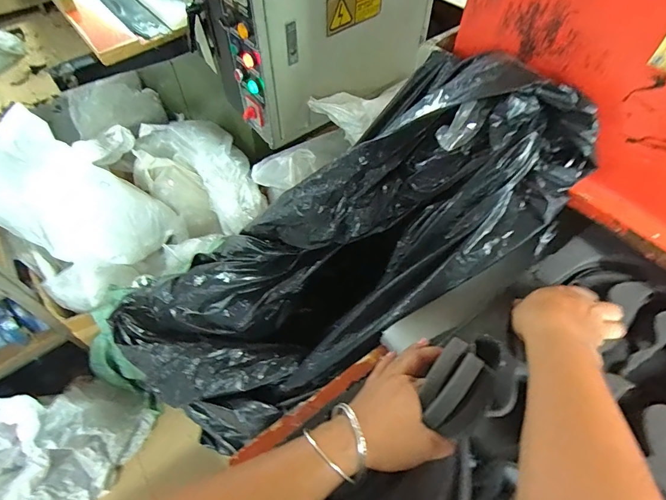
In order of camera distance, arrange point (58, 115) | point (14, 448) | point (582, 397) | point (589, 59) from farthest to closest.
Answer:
point (58, 115) > point (14, 448) > point (589, 59) > point (582, 397)

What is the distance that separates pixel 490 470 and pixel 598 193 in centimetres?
32.7

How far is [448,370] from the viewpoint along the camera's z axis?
0.378m

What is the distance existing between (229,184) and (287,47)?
0.447 m

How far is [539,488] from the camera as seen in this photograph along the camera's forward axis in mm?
275

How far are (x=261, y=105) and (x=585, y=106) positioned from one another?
2.238 ft

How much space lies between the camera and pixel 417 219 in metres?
0.531

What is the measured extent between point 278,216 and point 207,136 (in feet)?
2.456

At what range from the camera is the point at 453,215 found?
0.490m

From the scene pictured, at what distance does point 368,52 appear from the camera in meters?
0.945

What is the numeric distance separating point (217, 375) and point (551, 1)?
725 millimetres

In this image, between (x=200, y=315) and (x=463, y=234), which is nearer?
(x=463, y=234)

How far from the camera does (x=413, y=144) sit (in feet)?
1.661

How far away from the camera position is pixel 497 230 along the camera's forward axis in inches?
18.68

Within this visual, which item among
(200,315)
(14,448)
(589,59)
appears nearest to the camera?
(589,59)

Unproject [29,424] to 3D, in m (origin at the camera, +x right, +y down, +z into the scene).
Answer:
(-0.691, 0.397, 0.833)

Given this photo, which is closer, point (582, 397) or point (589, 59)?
point (582, 397)

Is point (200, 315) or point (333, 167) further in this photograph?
point (200, 315)

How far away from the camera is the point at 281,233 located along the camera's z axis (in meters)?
0.655

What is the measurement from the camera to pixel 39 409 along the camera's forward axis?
856mm

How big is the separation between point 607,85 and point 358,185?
28.5 centimetres

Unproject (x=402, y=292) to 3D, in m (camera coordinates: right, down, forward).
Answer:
(0.092, 0.057, 0.532)

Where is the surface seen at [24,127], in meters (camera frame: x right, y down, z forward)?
(-0.881, -0.348, 1.041)
